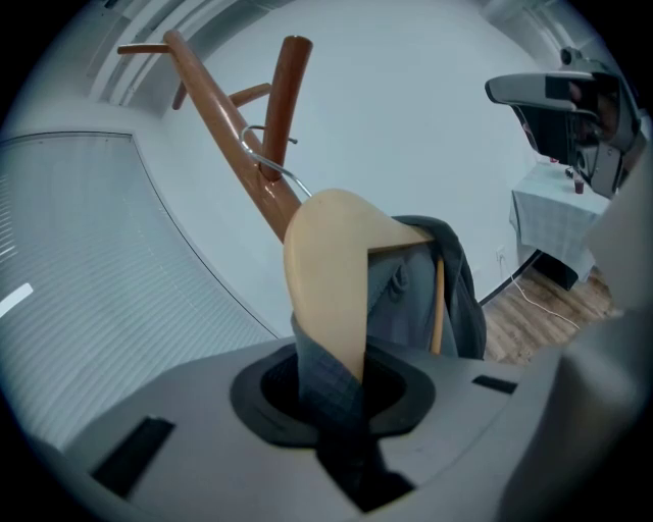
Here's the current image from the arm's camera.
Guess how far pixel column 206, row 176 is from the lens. around 0.540 m
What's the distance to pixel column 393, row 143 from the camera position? around 0.486 m
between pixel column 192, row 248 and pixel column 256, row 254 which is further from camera pixel column 256, row 254
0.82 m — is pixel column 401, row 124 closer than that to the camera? yep
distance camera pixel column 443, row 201 around 0.561 m
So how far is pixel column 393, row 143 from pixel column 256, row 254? around 0.744 m
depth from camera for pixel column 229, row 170 around 0.538 m
